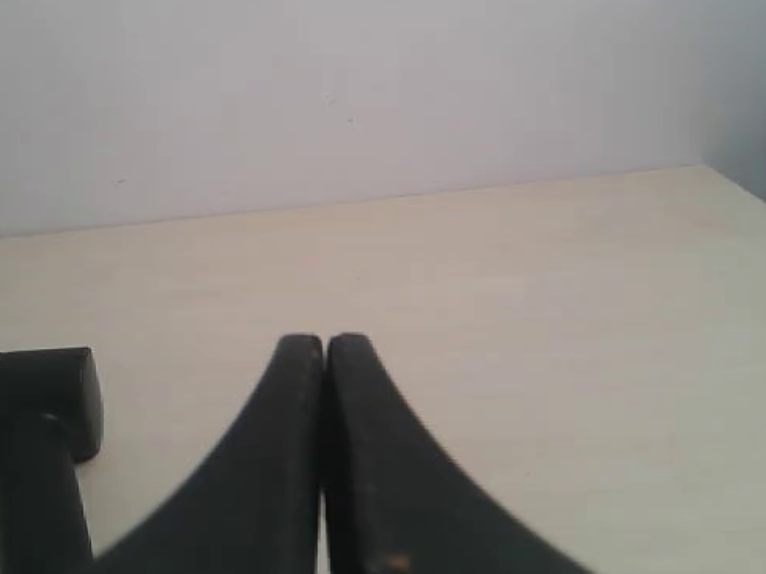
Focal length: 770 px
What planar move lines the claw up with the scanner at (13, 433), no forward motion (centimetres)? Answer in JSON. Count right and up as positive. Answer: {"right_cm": -13.6, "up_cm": -15.6}
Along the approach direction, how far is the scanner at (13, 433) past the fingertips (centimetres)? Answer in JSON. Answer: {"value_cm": 18.7}
